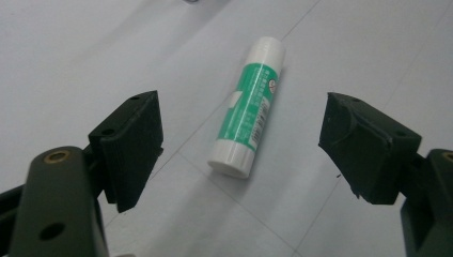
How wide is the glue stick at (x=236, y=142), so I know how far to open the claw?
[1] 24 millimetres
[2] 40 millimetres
[1]
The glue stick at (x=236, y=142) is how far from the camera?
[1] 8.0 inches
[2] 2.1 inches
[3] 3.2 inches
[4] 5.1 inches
[4]
